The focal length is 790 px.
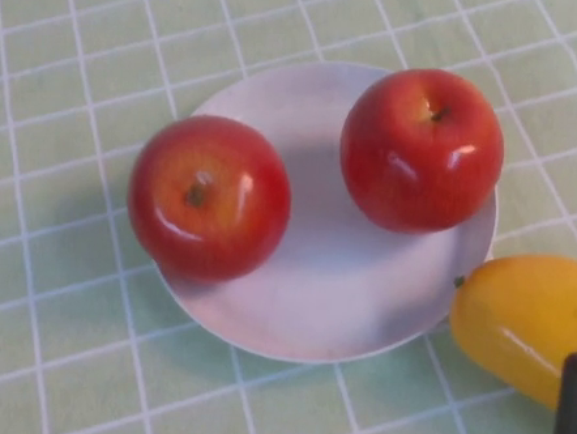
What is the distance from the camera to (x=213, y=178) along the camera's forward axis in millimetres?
358

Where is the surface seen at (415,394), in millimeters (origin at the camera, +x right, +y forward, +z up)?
(61, 376, -86)

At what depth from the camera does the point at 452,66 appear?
0.481 meters

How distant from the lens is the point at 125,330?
41.0 centimetres

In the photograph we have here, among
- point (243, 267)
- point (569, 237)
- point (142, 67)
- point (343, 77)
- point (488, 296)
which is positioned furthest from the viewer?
point (142, 67)

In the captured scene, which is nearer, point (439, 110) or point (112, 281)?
point (439, 110)

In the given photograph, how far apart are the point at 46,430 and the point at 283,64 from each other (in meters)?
0.253

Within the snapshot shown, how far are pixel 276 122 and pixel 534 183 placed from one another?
152 mm

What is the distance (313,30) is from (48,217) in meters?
0.199

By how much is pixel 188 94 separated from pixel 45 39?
0.109 metres

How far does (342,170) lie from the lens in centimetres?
40.1

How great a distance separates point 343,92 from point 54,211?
7.09 inches

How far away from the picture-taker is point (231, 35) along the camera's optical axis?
1.675 feet

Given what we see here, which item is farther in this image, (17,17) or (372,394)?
(17,17)

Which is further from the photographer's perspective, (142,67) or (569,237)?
(142,67)

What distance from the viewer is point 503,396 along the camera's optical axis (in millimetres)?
372

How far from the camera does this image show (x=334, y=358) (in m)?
0.383

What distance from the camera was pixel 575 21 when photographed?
48.9cm

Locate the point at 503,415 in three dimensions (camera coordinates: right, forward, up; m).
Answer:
(0.101, 0.367, -0.094)

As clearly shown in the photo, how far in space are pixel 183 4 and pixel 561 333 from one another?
0.331 meters

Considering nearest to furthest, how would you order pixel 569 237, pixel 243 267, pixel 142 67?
pixel 243 267 → pixel 569 237 → pixel 142 67

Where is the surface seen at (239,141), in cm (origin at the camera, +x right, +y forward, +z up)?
(-2.3, 36.9, 3.5)

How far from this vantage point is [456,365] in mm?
382
